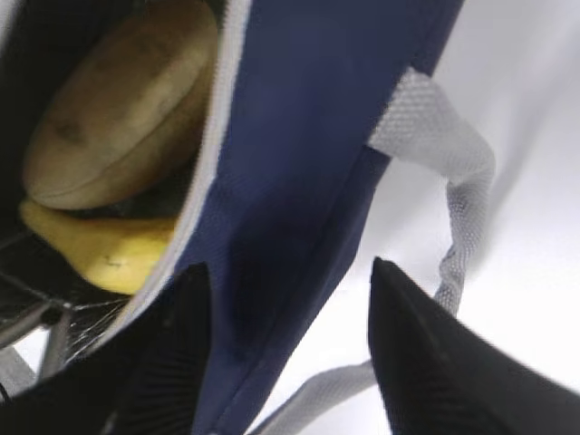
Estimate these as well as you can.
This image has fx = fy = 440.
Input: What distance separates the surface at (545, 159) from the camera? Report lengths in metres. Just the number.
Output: 0.237
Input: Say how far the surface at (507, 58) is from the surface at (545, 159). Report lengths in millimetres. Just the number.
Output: 59
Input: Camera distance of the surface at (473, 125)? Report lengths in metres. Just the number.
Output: 0.252
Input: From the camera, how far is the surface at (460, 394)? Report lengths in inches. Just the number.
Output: 2.5
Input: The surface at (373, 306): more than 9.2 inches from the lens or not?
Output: no
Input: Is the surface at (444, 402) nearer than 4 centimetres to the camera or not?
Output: no
